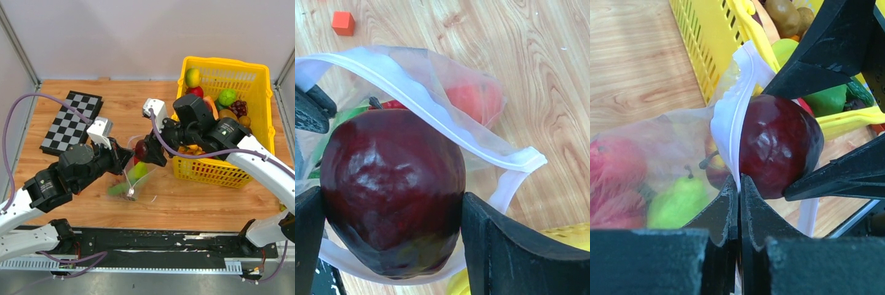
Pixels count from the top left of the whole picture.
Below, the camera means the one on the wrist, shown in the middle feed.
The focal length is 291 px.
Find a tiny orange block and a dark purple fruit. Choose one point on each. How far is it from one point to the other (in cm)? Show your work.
Tiny orange block: pixel (343, 23), depth ≈ 42.5 cm
Dark purple fruit: pixel (392, 182), depth ≈ 11.5 cm
Gap across the image ≈ 22.7 cm
Depth gap = 42.5 − 11.5 = 31.0 cm
Total distance = √(gap across the image² + depth gap²) = √(22.7² + 31.0²) = 38.4 cm
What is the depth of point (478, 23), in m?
0.42
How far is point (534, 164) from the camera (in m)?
0.12
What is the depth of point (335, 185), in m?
0.12
